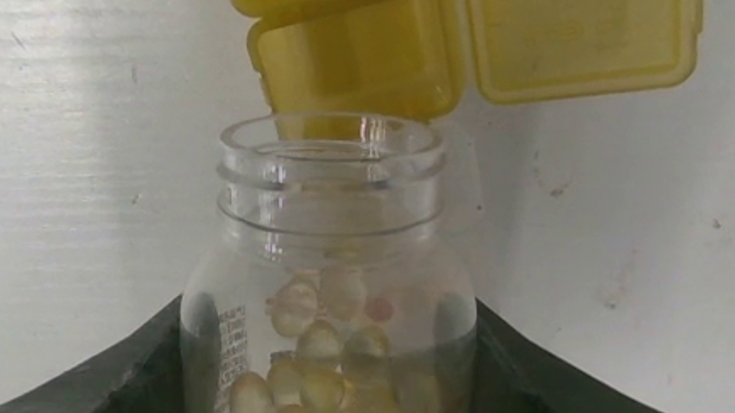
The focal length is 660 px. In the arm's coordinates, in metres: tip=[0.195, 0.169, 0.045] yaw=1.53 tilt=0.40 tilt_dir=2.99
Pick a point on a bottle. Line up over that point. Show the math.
Bottle: at (330, 307)
Where the gripper would land: (329, 297)
Gap right in the picture ≈ -0.001 m
Gap up in the picture ≈ 0.029 m
Picture right, in the arm's axes = (cos(yaw), sin(yaw)) = (cos(1.53), sin(1.53)) = (0.041, 0.999)
Picture up, in the arm's axes = (-sin(yaw), cos(yaw)) = (-0.999, 0.041)
Move = gap right · picture right + gap up · picture up = -0.001 · (0.041, 0.999) + 0.029 · (-0.999, 0.041) = (-0.029, 0.000) m
Target = tip + move = (0.195, 0.169) + (-0.029, 0.000) = (0.166, 0.169) m
Distance to move = √((-0.029)² + 0.000²) = 0.029 m
Lined up already (within 0.02 m)? 0.029 ≥ 0.02, so no
